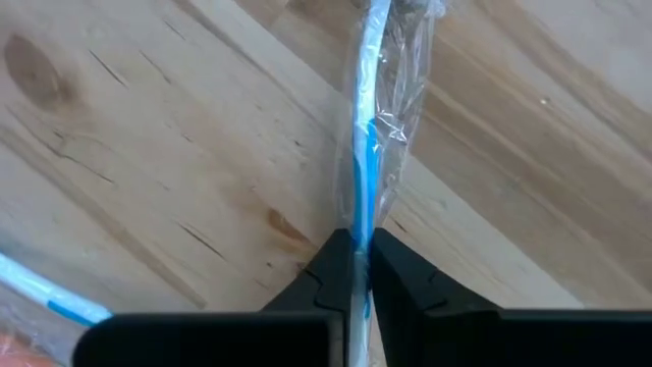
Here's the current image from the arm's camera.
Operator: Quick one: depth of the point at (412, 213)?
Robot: 9.2 centimeters.
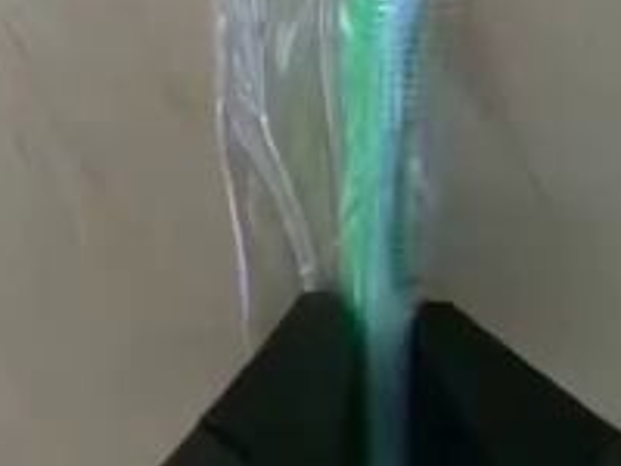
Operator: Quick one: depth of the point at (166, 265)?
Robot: 9.8 centimeters.
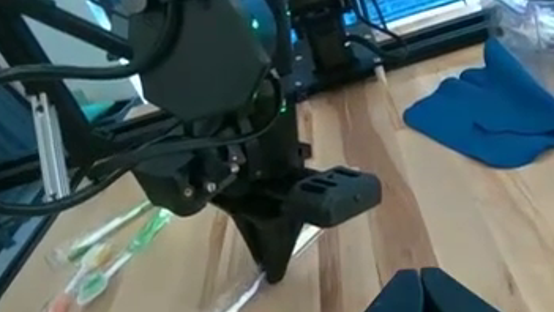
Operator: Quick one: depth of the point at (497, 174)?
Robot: 40.5 centimeters.
